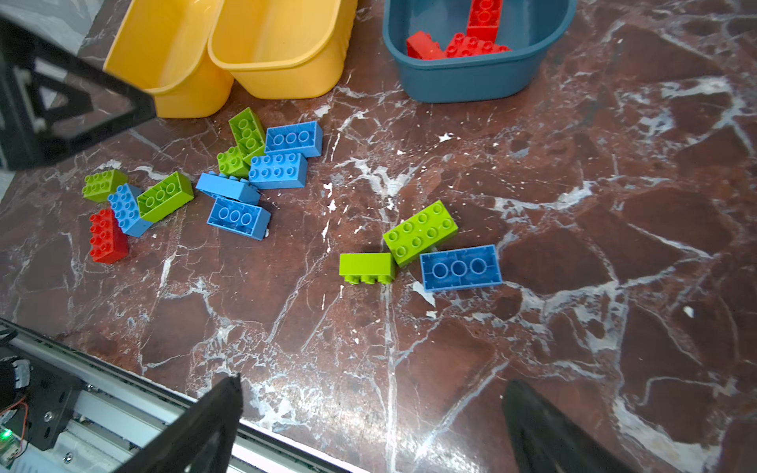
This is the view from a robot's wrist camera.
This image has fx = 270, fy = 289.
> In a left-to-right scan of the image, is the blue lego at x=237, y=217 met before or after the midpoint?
before
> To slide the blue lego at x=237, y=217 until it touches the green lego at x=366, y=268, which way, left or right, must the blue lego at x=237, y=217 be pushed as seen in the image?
right
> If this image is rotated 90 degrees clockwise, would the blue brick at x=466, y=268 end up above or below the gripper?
below
